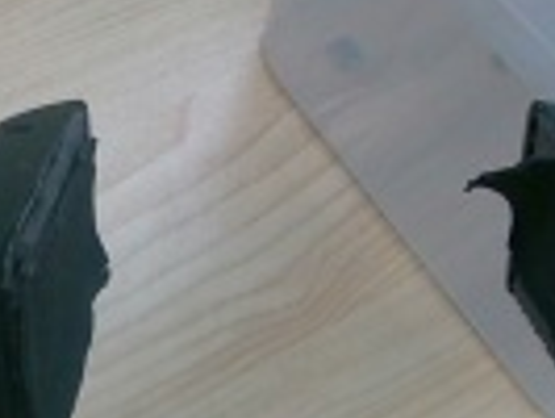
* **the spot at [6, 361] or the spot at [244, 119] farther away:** spot at [244, 119]
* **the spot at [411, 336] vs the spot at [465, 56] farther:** spot at [411, 336]
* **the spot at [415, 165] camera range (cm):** 25.3
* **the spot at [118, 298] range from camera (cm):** 25.3
